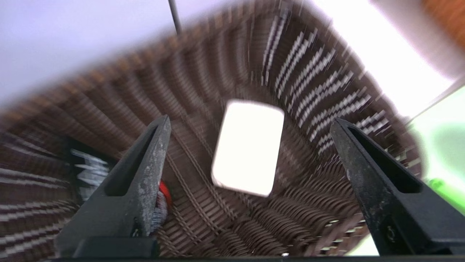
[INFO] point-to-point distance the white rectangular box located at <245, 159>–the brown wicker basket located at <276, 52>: 112 mm.
